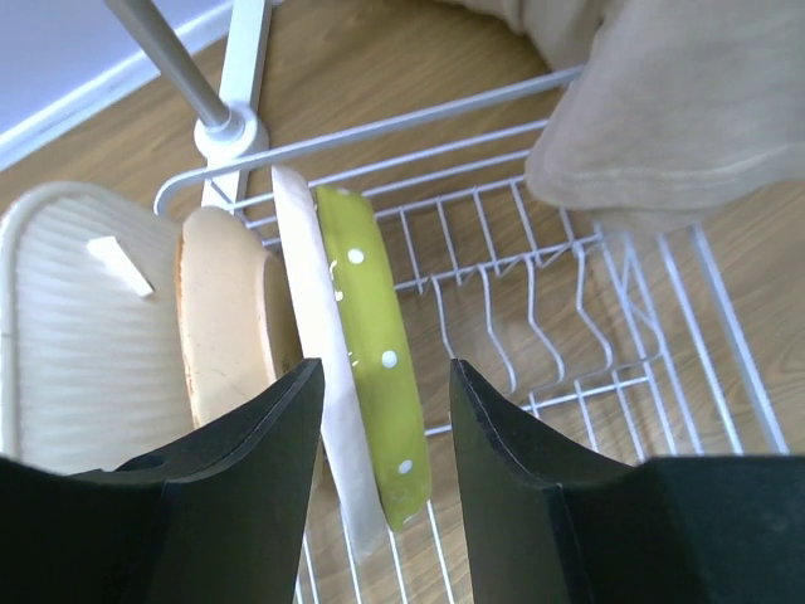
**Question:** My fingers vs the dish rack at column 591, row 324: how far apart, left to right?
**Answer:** 5.8 inches right

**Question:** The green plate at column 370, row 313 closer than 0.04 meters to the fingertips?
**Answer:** No

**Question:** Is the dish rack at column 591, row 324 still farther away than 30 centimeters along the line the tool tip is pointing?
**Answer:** No

